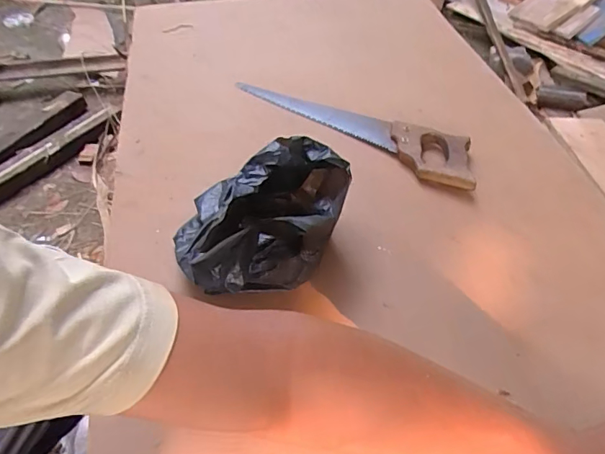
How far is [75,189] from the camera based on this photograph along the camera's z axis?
1.116m

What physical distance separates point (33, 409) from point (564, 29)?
1.676 metres

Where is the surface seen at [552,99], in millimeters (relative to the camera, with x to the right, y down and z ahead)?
(711, -362, 1344)

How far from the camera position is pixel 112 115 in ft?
3.924

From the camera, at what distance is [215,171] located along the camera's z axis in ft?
2.177

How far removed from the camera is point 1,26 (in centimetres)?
156.7

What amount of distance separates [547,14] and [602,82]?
321 millimetres

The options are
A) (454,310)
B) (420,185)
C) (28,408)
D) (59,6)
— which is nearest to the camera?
(28,408)

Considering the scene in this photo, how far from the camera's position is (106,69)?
133.0 centimetres

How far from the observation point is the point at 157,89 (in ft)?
2.647

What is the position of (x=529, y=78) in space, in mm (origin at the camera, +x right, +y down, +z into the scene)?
(680, -445, 1411)

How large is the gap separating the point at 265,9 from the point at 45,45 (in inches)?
37.84

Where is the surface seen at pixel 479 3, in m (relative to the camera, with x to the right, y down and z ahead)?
(0.627, -0.793, 1.672)

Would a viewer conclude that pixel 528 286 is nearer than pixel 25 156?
Yes

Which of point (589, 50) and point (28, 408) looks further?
point (589, 50)

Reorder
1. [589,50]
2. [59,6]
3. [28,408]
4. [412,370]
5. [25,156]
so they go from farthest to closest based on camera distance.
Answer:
[59,6] → [589,50] → [25,156] → [412,370] → [28,408]

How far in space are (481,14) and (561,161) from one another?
3.858ft

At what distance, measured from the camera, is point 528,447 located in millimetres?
327

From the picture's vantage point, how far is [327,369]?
0.275 m

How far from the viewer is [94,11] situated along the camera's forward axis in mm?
1651

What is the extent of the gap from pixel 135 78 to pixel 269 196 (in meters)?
0.415

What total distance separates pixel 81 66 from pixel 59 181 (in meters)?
0.401
